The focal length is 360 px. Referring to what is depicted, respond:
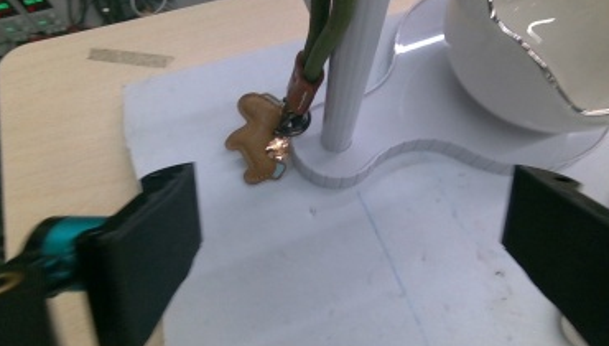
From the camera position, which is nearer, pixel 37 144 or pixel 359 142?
pixel 359 142

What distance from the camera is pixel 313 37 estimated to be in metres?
0.146

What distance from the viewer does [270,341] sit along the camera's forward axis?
0.199 meters

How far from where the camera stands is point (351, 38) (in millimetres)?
138

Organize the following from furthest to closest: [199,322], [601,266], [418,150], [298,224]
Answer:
1. [418,150]
2. [298,224]
3. [199,322]
4. [601,266]

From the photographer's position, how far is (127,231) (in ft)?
0.216

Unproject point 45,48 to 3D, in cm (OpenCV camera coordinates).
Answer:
(-21.2, -10.2, 29.5)

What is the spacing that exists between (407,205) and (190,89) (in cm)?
17.2

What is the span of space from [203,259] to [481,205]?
7.09 inches

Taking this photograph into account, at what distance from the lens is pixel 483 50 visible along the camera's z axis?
187mm

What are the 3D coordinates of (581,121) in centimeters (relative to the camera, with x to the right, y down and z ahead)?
(15.0, -2.8, 18.6)

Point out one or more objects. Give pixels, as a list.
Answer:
- olive-green cord [334, 15]

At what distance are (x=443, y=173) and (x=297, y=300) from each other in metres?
0.127

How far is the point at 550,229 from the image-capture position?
3.22 inches

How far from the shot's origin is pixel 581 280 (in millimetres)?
73

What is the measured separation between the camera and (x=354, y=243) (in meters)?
0.221

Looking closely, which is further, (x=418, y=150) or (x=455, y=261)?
(x=418, y=150)

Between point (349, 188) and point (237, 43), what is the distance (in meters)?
0.161
